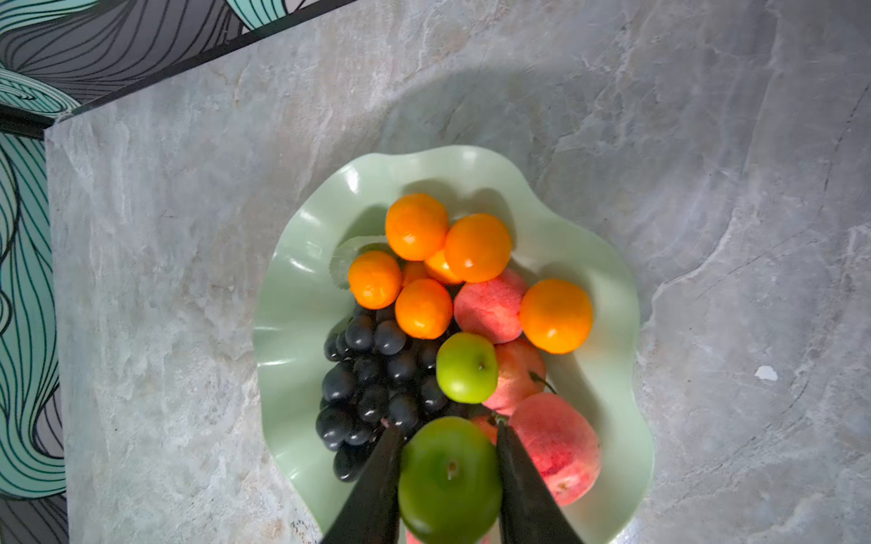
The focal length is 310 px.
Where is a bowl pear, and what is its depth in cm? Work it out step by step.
Location: (466, 367)
Endpoints: (436, 365), (498, 370)
Size in pixels = √((498 - 436)² + (370 - 365)²) = 62 px
True size ≈ 3.0 cm
Depth = focal length × true size / size in pixels = 310 × 3.0 / 62 = 15.0 cm
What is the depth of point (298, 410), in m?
0.20
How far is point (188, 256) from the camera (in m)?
0.33
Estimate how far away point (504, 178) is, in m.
0.14
